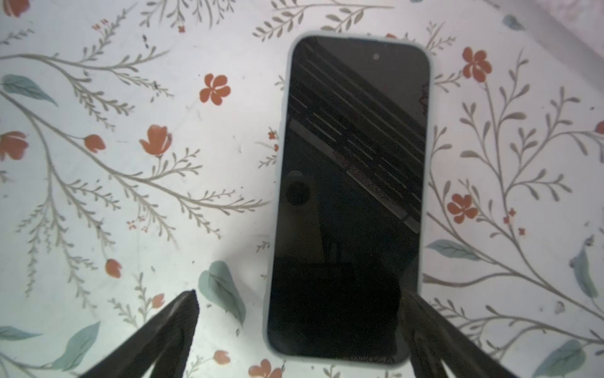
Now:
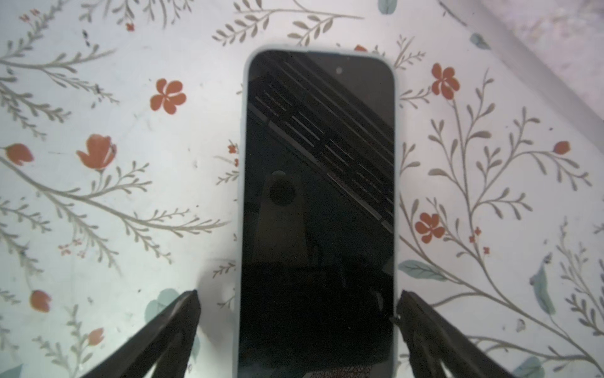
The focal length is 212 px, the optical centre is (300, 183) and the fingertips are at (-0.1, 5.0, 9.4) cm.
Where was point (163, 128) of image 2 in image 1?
[210, 118]
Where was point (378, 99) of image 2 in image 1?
[402, 90]
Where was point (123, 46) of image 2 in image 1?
[176, 47]
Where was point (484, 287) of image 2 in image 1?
[520, 268]
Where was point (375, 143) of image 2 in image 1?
[398, 136]
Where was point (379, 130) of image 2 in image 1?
[401, 122]
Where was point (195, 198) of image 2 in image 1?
[240, 180]
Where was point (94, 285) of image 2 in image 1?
[156, 256]
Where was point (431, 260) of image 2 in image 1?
[464, 240]
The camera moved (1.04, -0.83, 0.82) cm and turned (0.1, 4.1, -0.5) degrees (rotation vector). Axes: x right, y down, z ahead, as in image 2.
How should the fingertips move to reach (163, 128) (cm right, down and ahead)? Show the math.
Match in image 1: (210, 118)
Lens distortion: small
Corrected for the turn = (210, 118) rotated by (-0.1, -4.1, 0.5) degrees = (192, 115)
Parallax in x = 192 - 163 = 29 px
Pixels from centre = 192 - 300 = -108 px
Depth = (focal length * move right - pixels from centre * move ahead) / parallax = (212 * 1.04 - (-108) * 0.82) / 29 = (220.48 - (-88.56)) / 29 = 309.04 / 29 = 10.7 cm
Right of the camera ~ -7.0 cm
Down from the camera ~ -2.6 cm
Offset = (right, down, depth) - fingertips = (-7.0, -2.6, 10.7) - (-0.1, 5.0, 9.4) = (-6.9, -7.6, 1.3) cm
Between the fingers? no
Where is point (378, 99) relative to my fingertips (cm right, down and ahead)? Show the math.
Match in image 1: (402, 90)
Lens distortion: small
Corrected for the turn = (402, 90) rotated by (-0.1, -4.1, 0.5) degrees = (385, 94)
Parallax in x = 385 - 378 = 7 px, too small to triangulate
Depth by eye ~ 10.3 cm
Right of the camera ~ 3.8 cm
Down from the camera ~ -3.8 cm
Offset = (right, down, depth) - fingertips = (3.8, -3.8, 10.3) - (-0.1, 5.0, 9.4) = (3.9, -8.8, 0.9) cm
Between the fingers? no
